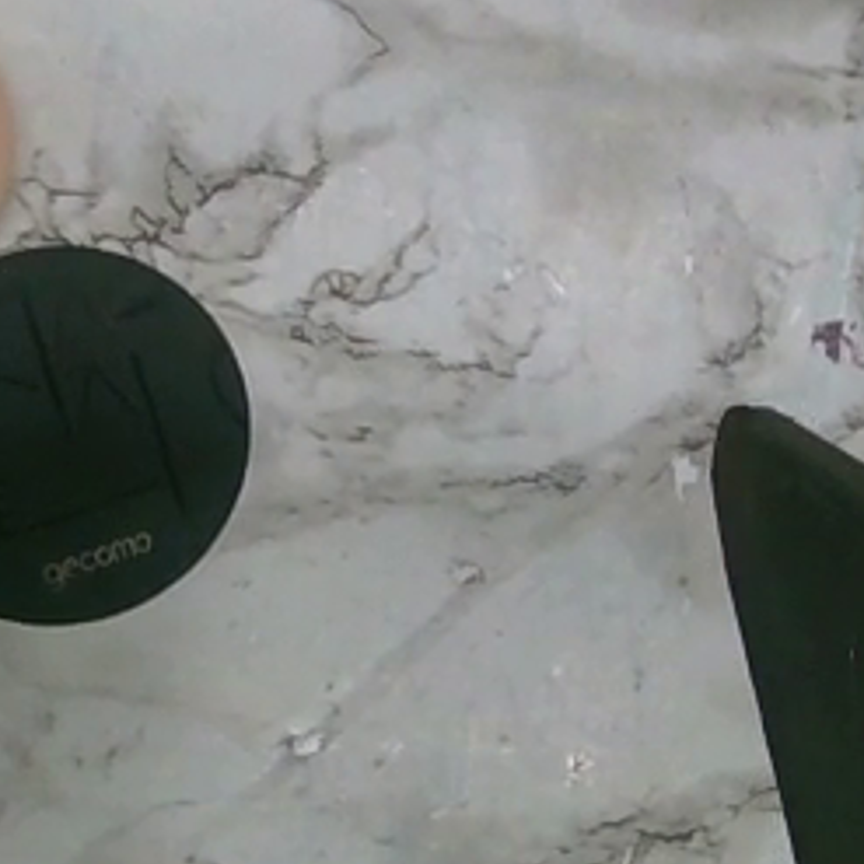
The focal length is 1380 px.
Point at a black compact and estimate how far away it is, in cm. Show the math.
Location: (64, 393)
Edge pixels: (35, 249), (98, 617)
Span in pixels = sqrt((98 - 35)^2 + (617 - 249)^2) = 373 px
True span ≈ 6.1 cm
Depth = focal length * true span / span in pixels = 1380 * 6.1 / 373 = 22.6 cm
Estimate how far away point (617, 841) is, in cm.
28.3
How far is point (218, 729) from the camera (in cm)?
25.8
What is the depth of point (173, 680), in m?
0.256
